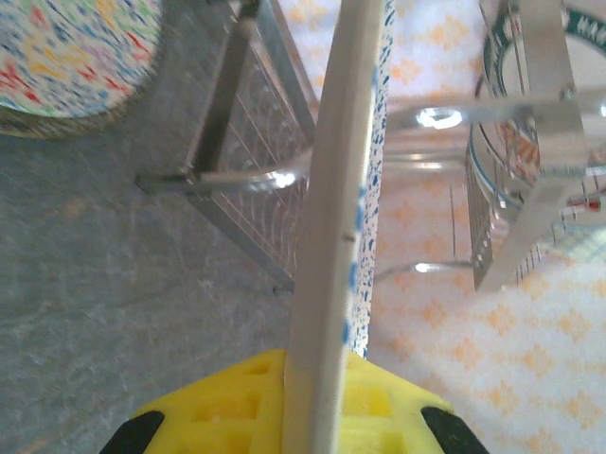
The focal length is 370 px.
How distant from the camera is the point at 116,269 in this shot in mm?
323

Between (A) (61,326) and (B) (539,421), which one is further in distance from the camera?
(B) (539,421)

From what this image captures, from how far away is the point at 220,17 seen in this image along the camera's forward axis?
466mm

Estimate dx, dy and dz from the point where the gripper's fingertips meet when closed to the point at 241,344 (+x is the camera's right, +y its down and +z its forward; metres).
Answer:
(-0.086, 0.141, 0.464)

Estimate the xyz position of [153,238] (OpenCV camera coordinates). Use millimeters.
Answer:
(-143, 11, 367)

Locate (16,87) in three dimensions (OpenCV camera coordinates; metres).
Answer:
(-0.162, -0.081, 0.212)

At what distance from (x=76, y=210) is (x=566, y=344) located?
806 mm

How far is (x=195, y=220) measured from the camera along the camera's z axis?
17.14 inches

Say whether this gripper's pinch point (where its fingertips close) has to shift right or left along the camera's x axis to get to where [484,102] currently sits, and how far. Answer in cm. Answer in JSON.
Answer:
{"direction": "right", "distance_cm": 13.7}

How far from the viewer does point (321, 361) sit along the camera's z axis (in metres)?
0.069

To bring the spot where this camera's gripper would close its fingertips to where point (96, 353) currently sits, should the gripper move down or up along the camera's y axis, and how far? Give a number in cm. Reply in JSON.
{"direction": "down", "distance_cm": 6.8}

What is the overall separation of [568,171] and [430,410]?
0.276 m

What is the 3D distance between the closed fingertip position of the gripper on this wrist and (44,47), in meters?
0.254

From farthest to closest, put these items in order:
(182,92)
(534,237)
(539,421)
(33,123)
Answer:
1. (539,421)
2. (182,92)
3. (534,237)
4. (33,123)

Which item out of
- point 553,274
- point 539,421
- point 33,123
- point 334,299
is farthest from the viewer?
point 553,274

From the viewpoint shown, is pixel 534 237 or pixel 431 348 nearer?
pixel 534 237

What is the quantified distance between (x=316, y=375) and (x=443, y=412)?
0.073 ft

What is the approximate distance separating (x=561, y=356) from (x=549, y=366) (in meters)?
0.029

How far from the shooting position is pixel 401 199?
0.849m

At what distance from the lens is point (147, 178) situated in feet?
1.140

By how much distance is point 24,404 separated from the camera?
0.815ft

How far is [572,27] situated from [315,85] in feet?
1.244

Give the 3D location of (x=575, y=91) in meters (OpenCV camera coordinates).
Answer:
(0.194, -0.096, 0.258)

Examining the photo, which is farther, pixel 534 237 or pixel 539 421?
pixel 539 421

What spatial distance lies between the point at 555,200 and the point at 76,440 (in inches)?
16.60

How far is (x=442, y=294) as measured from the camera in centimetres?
76.7

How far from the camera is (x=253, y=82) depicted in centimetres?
48.0
